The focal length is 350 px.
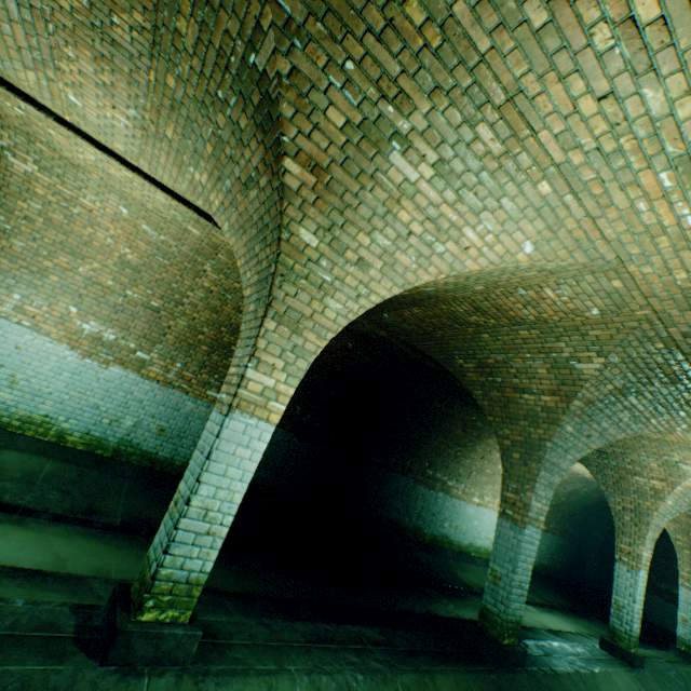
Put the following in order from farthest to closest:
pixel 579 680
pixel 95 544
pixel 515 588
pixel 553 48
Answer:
pixel 579 680, pixel 515 588, pixel 95 544, pixel 553 48

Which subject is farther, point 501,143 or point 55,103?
point 55,103

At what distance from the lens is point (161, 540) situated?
2844 mm

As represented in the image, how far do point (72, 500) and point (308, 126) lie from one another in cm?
648

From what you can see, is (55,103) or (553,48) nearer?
(553,48)

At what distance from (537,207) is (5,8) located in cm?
489

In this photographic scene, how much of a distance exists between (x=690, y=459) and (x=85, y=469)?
38.2 ft

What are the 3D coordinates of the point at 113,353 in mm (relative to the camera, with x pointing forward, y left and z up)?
(6676, 4475, -156)

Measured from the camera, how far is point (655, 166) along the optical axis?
7.41 feet

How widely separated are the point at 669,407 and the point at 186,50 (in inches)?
292

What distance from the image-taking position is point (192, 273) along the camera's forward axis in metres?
6.69

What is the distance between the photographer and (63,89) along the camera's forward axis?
3799 millimetres

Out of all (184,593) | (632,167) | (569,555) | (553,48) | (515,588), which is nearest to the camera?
(553,48)

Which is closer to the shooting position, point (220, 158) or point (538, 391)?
point (220, 158)

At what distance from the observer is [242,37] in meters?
2.36

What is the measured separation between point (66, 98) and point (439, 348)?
20.5 ft

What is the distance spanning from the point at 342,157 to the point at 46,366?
658 cm

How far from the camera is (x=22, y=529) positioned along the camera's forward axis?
4.49 metres

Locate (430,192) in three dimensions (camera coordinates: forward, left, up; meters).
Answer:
(2.89, -0.71, 1.28)

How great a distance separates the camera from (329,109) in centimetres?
246

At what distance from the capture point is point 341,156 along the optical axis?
2.68 meters

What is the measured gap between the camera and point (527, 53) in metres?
1.96

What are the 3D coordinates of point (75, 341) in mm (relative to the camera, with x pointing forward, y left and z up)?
(6359, 4978, 70)
